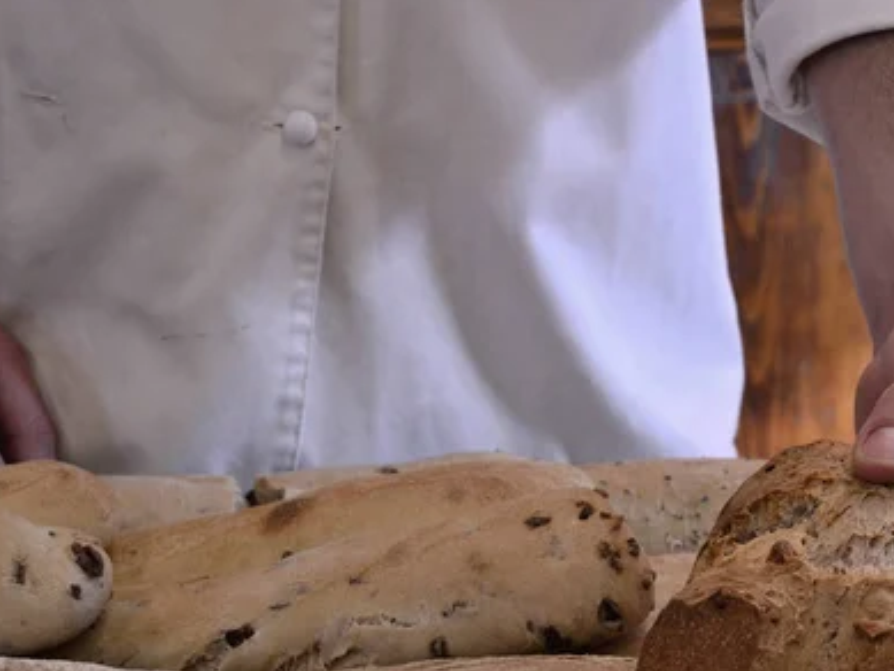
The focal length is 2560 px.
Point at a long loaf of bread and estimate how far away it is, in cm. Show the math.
Pixel: (398, 596)
Edges: (63, 651), (646, 564)
Span in pixels = √((646 - 63)² + (651 - 564)²) = 589 px
True span ≈ 25.0 cm
Distance = focal length × true span / span in pixels = 2560 × 25.0 / 589 = 108.7 cm
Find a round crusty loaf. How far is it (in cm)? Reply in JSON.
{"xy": [879, 658], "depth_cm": 92.5}
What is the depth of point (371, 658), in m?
1.07
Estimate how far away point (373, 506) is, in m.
1.18
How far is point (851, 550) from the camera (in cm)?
97.0
